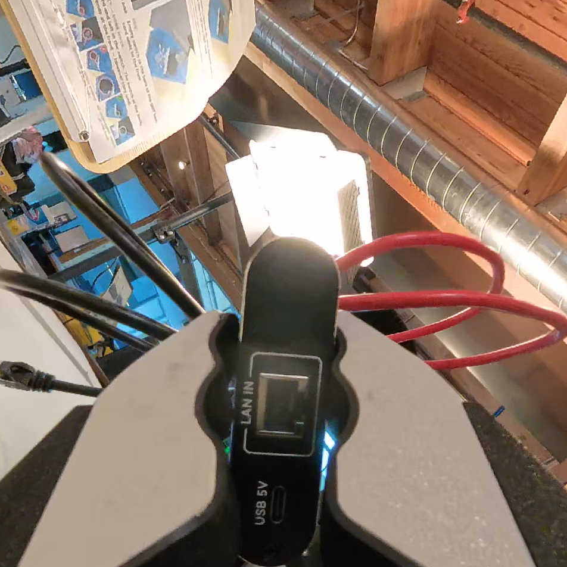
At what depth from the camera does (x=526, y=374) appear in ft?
8.003

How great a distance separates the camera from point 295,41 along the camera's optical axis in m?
3.177

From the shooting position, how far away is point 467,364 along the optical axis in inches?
8.94

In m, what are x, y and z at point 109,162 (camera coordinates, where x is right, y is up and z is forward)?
(-0.233, 0.152, 0.677)

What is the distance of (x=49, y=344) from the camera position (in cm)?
59.0

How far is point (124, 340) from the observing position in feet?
0.616

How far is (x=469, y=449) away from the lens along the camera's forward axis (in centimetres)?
7.9

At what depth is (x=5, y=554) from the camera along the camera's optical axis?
6.1cm

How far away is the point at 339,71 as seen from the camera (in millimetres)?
2944

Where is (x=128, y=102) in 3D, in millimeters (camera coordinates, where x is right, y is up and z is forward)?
(-196, 221, 657)

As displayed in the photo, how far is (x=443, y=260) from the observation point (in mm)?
2896
